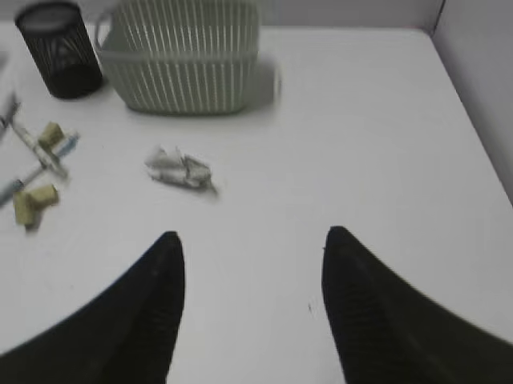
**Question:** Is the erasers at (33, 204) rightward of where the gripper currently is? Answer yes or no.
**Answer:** no

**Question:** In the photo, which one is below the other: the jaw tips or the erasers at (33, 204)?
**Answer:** the jaw tips

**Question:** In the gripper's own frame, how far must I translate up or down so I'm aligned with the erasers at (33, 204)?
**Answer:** 13.2 cm down

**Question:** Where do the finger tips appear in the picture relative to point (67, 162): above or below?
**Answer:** below

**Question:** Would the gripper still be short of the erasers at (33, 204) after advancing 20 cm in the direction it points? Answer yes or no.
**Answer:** yes

